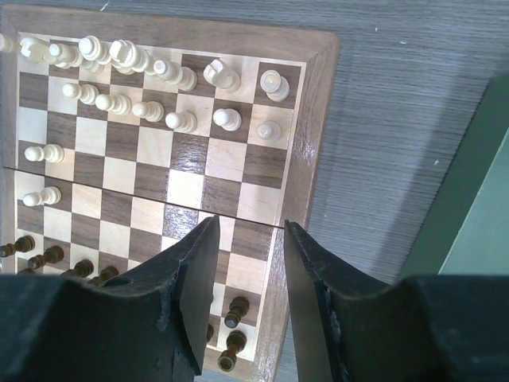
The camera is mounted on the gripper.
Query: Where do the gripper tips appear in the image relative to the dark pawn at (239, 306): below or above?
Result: The gripper tips appear above the dark pawn at (239, 306) in the image.
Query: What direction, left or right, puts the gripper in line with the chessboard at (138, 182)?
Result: That's left.
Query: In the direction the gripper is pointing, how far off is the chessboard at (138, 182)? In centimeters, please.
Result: 8.9 centimeters from the fingertips.
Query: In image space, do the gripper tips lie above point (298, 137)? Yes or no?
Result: No.
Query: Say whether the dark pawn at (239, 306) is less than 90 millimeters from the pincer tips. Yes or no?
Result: no
